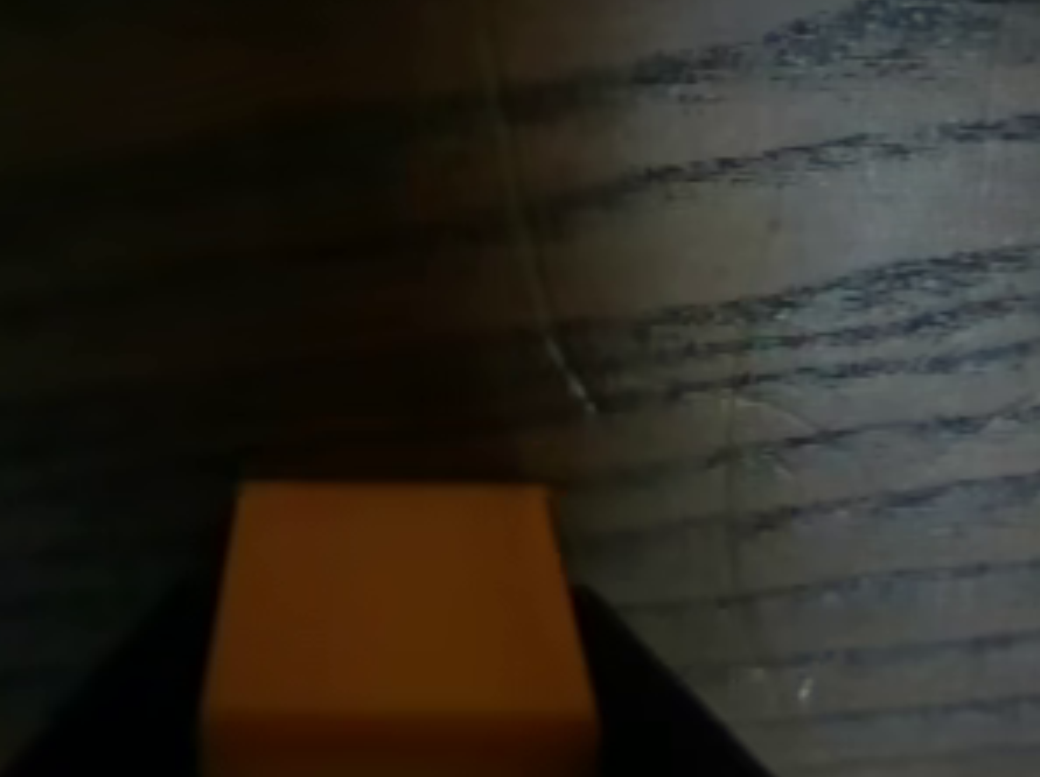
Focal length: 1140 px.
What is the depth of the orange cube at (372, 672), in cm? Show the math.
Real span ≈ 2.6 cm
Endpoints: (208, 672), (586, 672)
Span in pixels = 586 − 208 = 378 px
Depth = focal length × real span ÷ span in pixels = 1140 × 2.6 ÷ 378 = 7.8 cm
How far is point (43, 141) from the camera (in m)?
0.085
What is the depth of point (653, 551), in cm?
9.8
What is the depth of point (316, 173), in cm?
8.6
